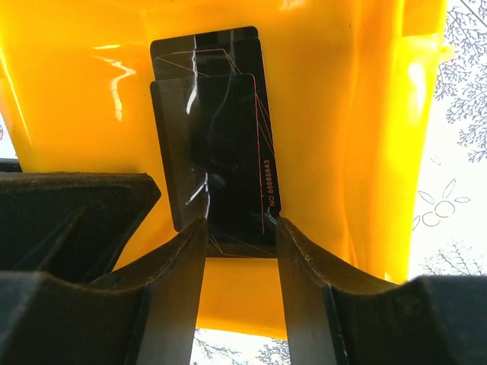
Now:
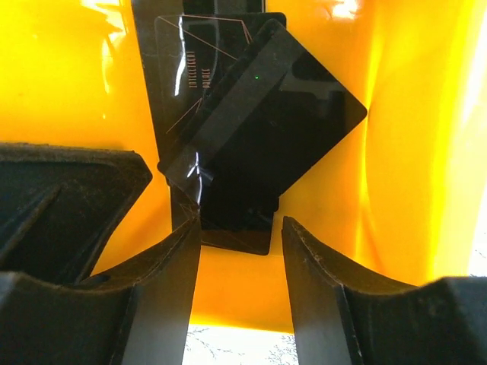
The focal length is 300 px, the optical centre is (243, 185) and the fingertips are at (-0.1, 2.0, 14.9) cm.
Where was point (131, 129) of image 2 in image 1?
[143, 154]
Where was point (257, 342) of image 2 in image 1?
[249, 341]
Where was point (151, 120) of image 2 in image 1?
[159, 146]
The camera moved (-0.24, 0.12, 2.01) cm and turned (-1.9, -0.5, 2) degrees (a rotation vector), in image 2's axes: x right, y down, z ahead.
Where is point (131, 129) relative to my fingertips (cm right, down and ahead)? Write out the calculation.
Same point in image 1: (143, 154)
Lens distortion: too large to triangulate
Depth ≈ 14.2 cm
Right of the camera = (x - centre x) × depth / focal length = (131 - 243) × 14.2 / 300 = -5.3 cm
Down from the camera = (y - centre y) × depth / focal length = (129 - 185) × 14.2 / 300 = -2.7 cm
Offset = (right, down, depth) - fingertips = (-5.3, -2.7, 14.2) - (-0.1, 2.0, 14.9) = (-5.2, -4.7, -0.7) cm
Is that point where the fingertips would close? no
